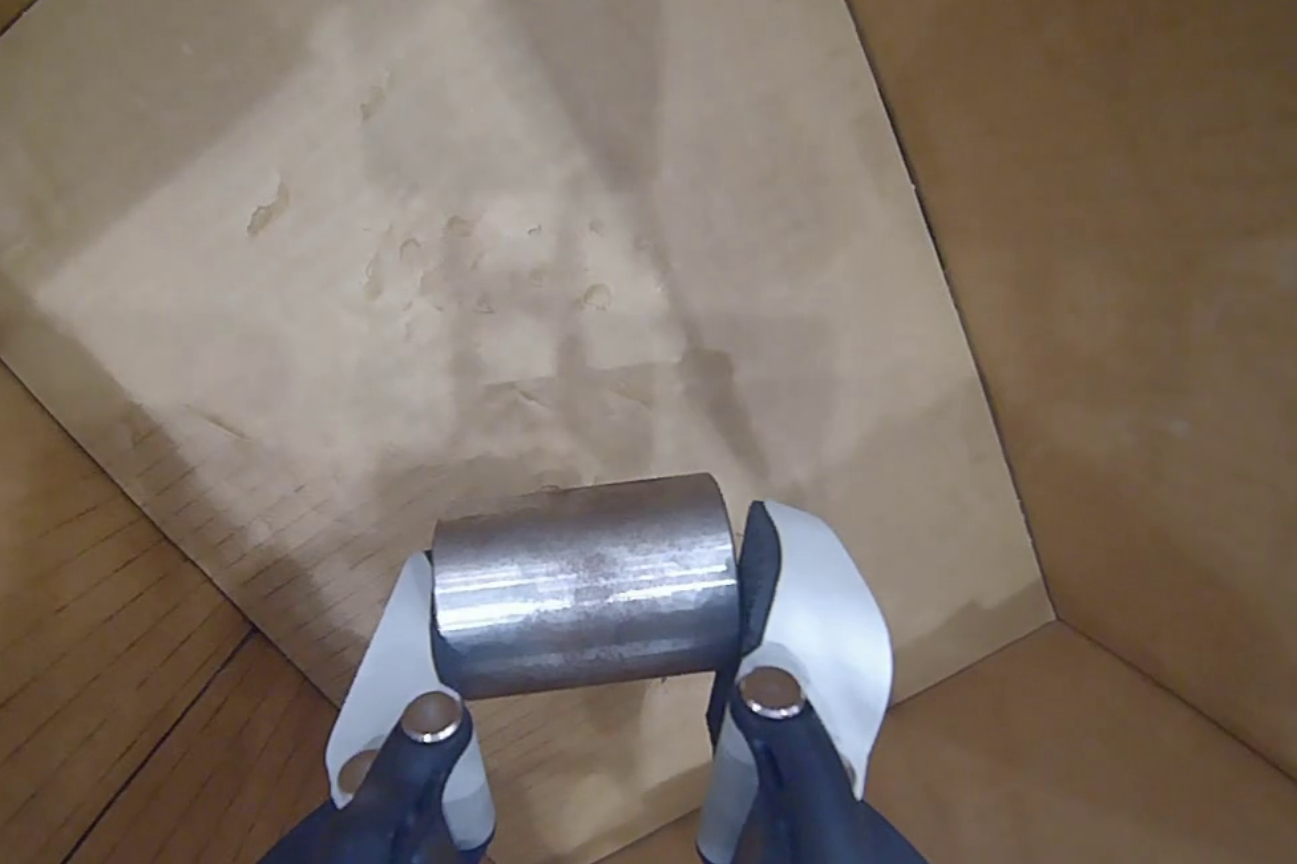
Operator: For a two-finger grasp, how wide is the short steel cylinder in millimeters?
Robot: 33 millimetres
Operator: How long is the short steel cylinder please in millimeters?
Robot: 49 millimetres
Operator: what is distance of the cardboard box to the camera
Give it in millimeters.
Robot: 95 millimetres
